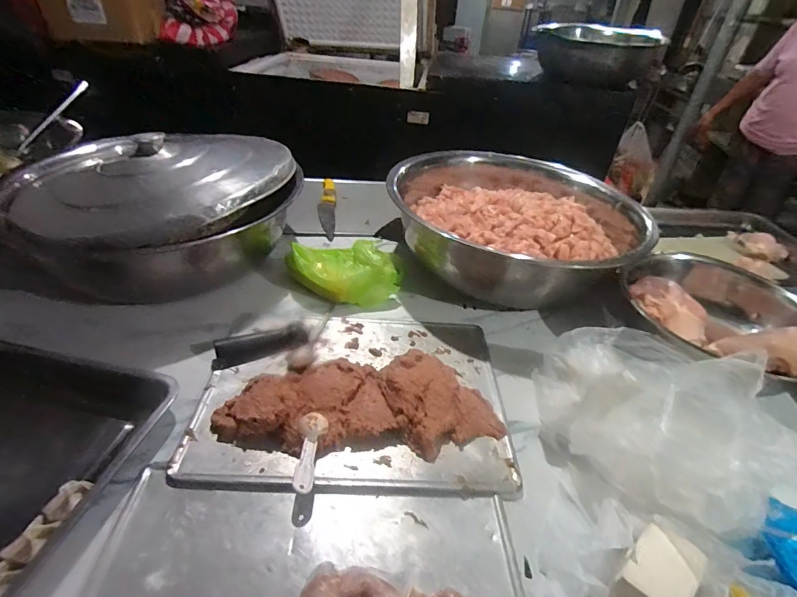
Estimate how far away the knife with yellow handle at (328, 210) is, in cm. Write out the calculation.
Opposite edges: (330, 178), (327, 239)
Real span ≈ 16.5 cm
Span in pixels = √((330 − 327)² + (239 − 178)²) = 61 px
Focal length ≈ 420 px
Depth = focal length × real span / span in pixels = 420 × 16.5 / 61 = 113.6 cm
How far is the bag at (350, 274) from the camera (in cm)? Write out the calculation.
Opposite edges: (290, 274), (398, 269)
Real span ≈ 22.0 cm
Span in pixels = √((398 − 290)² + (274 − 269)²) = 108 px
Depth = focal length × real span / span in pixels = 420 × 22.0 / 108 = 85.6 cm
